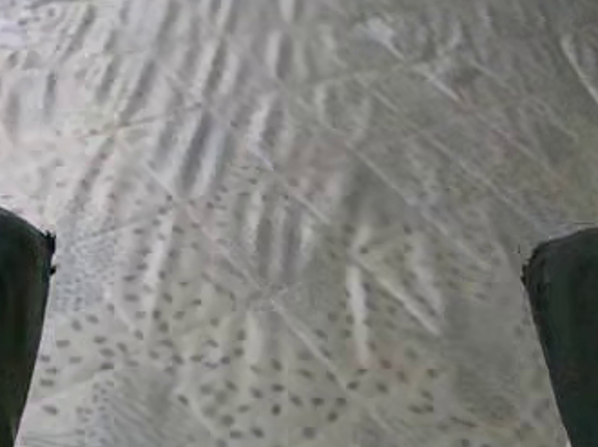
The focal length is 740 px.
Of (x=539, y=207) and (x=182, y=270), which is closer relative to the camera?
(x=182, y=270)

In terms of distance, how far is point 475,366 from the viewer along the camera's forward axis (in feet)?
1.734

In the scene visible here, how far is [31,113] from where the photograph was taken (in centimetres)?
56.5

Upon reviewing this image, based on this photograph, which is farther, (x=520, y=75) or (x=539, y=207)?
(x=520, y=75)

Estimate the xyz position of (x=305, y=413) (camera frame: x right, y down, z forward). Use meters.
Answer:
(0.003, 0.115, 0.451)

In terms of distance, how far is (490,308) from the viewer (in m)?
0.576

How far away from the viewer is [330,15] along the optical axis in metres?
0.839

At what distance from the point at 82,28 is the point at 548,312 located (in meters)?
0.643

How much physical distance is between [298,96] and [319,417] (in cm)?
34.2

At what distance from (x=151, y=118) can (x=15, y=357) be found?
53.6 centimetres

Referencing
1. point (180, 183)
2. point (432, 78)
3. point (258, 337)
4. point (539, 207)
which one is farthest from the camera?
point (432, 78)

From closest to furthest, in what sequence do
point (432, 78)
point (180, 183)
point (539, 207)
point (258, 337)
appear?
point (258, 337) → point (180, 183) → point (539, 207) → point (432, 78)

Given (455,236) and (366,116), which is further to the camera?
(366,116)

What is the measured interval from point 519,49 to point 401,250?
1.479 ft

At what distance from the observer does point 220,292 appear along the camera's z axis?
497 mm

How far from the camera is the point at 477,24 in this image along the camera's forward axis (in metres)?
0.941

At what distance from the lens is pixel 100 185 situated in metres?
0.532

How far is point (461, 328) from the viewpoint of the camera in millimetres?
550

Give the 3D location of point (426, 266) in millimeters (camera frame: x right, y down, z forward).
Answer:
(98, 34, 586)

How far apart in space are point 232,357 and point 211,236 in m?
0.104

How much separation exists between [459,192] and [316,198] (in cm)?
14.7

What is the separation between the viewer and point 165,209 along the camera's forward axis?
1.760 feet

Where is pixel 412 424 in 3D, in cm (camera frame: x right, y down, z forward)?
(7.0, 12.6, 47.4)
